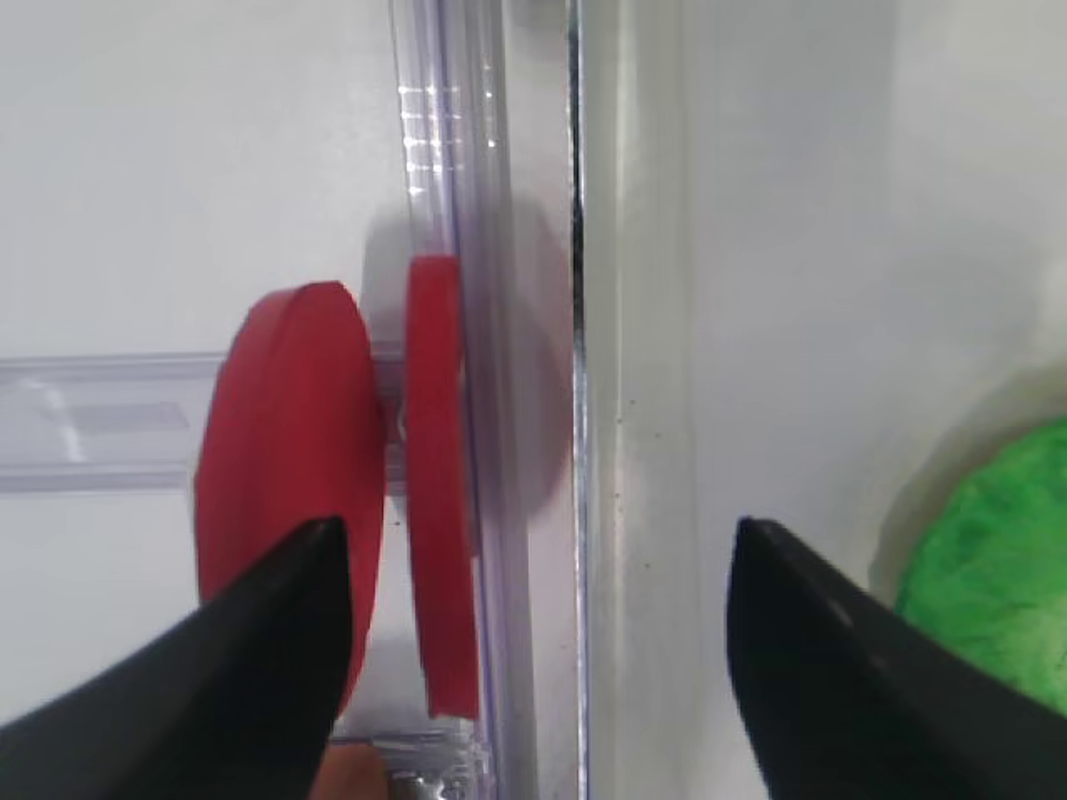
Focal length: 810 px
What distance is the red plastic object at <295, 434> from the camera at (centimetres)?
12.8 cm

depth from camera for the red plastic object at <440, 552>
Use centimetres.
11.5 cm

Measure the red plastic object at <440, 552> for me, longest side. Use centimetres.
7.5 cm

